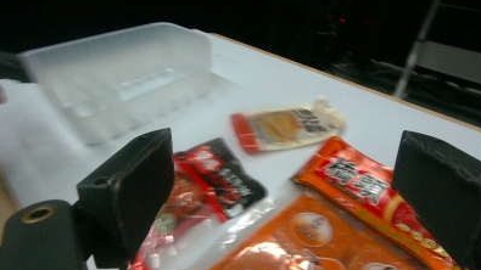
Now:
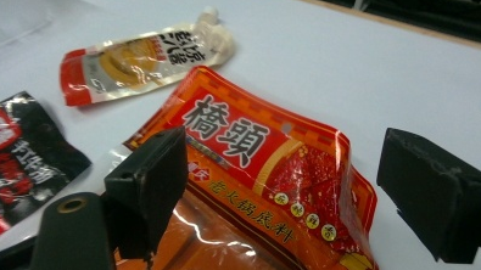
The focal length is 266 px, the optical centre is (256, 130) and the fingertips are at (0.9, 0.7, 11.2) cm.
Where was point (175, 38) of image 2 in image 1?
[304, 114]
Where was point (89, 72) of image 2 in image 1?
[255, 130]
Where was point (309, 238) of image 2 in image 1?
[429, 254]
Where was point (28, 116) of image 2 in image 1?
[223, 153]
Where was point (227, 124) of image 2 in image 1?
[357, 176]
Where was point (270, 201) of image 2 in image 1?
[397, 228]
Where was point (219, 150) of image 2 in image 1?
[355, 192]
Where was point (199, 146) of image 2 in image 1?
[341, 188]
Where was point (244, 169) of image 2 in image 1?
[375, 206]
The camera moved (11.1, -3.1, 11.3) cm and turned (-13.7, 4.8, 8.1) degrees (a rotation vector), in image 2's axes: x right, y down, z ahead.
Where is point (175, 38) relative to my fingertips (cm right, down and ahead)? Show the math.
Match in image 1: (304, 114)
Lens distortion: small
With the camera's turn undone = (304, 114) rotated by (13.7, -4.8, -8.1) degrees = (276, 43)
Disparity in x = 276 - 175 = 101 px
Pixels from centre = 276 - 256 = 20 px
Depth = (focal length × move right - pixels from centre × move ahead) / disparity = (266 × 11.1 - 20 × 11.3) / 101 = (2952.6 - 226) / 101 = 2726.6 / 101 = 27.0 cm
Right of the camera ≈ -8.2 cm
Down from the camera ≈ -9.5 cm
Offset = (right, down, depth) - fingertips = (-8.2, -9.5, 27.0) - (0.9, 0.7, 11.2) = (-9.1, -10.2, 15.8) cm
If I closed now, would that point be between the fingertips? no
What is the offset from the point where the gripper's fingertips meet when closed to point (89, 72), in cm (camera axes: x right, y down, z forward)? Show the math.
Match in image 1: (255, 130)
Lens distortion: small
With the camera's turn undone = (255, 130) rotated by (13.7, -4.8, -8.1) degrees = (228, 67)
Disparity in x = 228 - 89 = 139 px
Pixels from centre = 228 - 256 = -28 px
Depth = (focal length × move right - pixels from centre × move ahead) / disparity = (266 × 11.1 - (-28) × 11.3) / 139 = (2952.6 - (-316.4)) / 139 = 3269 / 139 = 23.5 cm
Right of the camera ≈ -14.9 cm
Down from the camera ≈ -5.2 cm
Offset = (right, down, depth) - fingertips = (-14.9, -5.2, 23.5) - (0.9, 0.7, 11.2) = (-15.8, -5.9, 12.3) cm
If I closed now, would that point be between the fingertips? no
